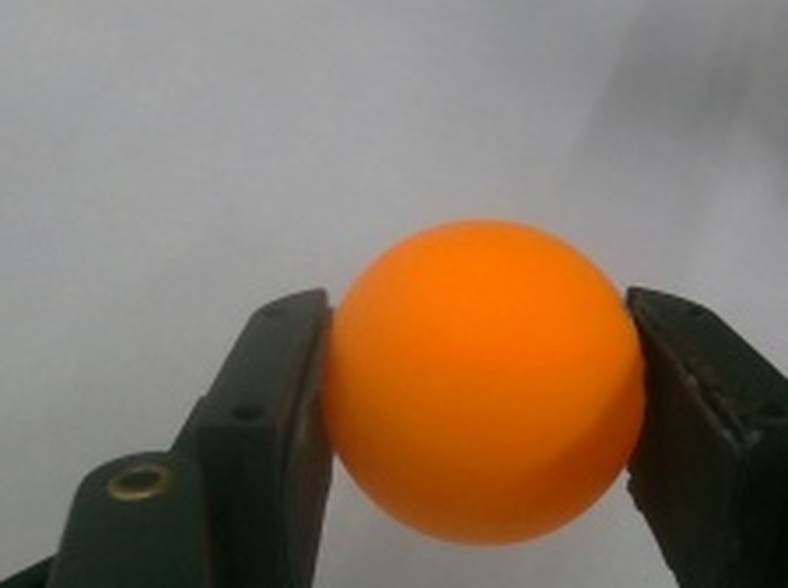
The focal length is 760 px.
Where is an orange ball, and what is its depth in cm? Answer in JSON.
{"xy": [481, 397], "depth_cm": 7.1}
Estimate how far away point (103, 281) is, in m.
0.17
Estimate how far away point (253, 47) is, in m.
0.22
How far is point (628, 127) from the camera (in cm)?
24.5
